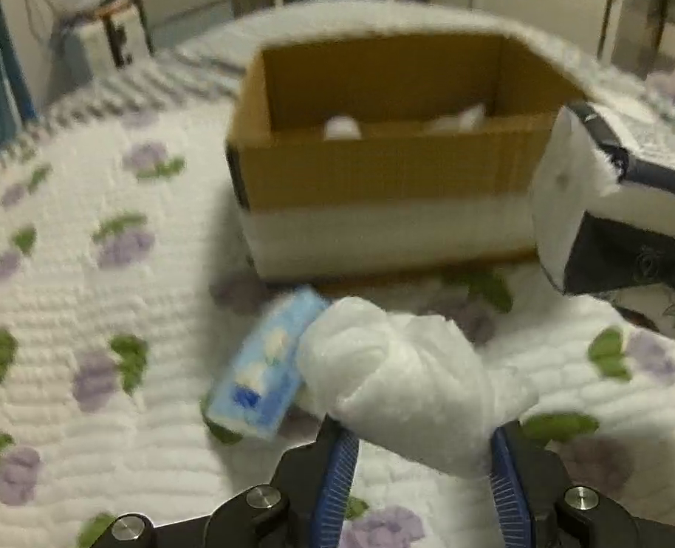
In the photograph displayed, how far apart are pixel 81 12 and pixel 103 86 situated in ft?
4.41

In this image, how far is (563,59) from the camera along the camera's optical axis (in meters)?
0.51

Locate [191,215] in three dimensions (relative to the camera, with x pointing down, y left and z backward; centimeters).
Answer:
(-4.7, 11.7, -35.0)

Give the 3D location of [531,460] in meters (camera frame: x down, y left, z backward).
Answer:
(0.039, -0.039, -0.083)

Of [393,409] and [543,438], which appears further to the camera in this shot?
[543,438]

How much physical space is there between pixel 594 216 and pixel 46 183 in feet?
1.56

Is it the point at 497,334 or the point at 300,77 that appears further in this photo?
the point at 300,77

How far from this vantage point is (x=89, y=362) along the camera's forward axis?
0.28 m

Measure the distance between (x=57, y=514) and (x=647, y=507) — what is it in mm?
316

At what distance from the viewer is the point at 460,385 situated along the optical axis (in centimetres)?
9.6

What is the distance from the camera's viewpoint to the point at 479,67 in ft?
1.19

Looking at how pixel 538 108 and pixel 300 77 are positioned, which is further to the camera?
pixel 300 77

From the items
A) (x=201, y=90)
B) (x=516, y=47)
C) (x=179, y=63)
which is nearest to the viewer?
(x=516, y=47)

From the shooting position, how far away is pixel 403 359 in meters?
0.10

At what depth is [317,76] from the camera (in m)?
0.36

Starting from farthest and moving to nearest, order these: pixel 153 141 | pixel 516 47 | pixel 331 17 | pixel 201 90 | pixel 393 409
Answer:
pixel 331 17 → pixel 201 90 → pixel 153 141 → pixel 516 47 → pixel 393 409

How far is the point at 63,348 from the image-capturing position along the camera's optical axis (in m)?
0.28

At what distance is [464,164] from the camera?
0.22 metres

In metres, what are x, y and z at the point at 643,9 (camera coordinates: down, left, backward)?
(-1.578, -1.655, -1.850)

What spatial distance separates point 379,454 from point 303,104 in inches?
11.30

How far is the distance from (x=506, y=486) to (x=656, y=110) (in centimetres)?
53.5

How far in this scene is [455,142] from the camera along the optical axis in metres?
0.21

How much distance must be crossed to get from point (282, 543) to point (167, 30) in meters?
1.99
